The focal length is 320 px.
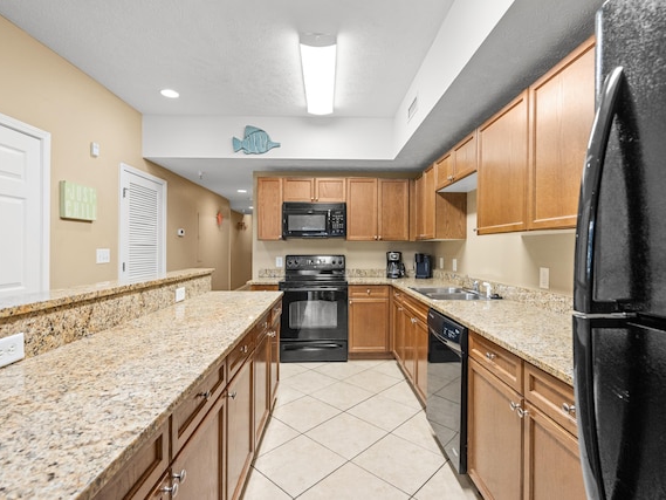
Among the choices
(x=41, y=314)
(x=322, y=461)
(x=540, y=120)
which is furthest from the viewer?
(x=322, y=461)

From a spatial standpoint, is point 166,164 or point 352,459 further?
point 166,164

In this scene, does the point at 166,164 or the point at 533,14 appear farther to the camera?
the point at 166,164

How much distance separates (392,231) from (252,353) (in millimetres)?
2635

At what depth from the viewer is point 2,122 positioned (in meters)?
2.07

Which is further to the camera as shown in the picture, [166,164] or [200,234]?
[200,234]

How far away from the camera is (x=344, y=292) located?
11.6 ft

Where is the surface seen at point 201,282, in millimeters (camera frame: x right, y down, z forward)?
(-972, 244, 2374)

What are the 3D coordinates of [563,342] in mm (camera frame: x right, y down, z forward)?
(929, 372, 1249)

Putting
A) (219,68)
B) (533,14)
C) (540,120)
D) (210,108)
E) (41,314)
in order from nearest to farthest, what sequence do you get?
(41,314), (533,14), (540,120), (219,68), (210,108)

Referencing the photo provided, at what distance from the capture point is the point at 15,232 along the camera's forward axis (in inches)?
85.9

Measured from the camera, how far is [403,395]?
8.91ft

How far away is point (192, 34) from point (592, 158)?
2511mm

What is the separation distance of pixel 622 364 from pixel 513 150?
1.54 meters

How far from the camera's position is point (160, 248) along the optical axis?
13.2 feet

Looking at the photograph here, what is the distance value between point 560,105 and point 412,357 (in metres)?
2.10

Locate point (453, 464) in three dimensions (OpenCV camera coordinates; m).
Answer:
(0.68, 1.19, 1.75)

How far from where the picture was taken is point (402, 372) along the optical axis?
320 cm

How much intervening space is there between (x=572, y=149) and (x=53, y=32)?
3232 mm

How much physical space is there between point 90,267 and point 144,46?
1.87m

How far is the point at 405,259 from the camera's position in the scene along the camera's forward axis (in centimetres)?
423

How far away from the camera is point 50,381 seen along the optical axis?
2.85ft

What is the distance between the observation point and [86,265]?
2.78 meters
